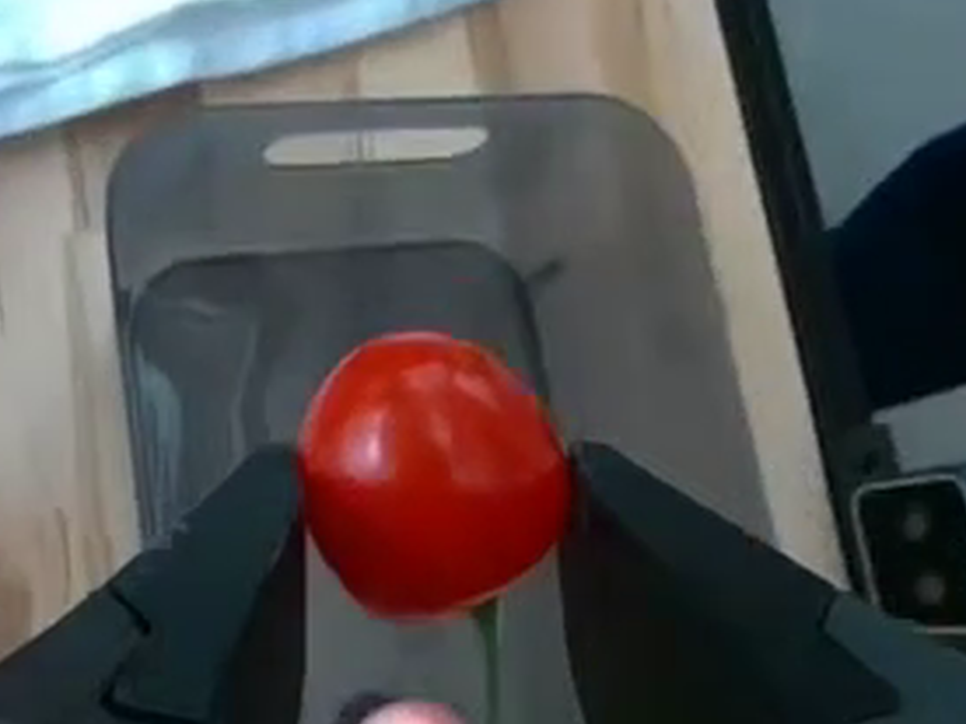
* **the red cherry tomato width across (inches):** 1
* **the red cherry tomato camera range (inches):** 4
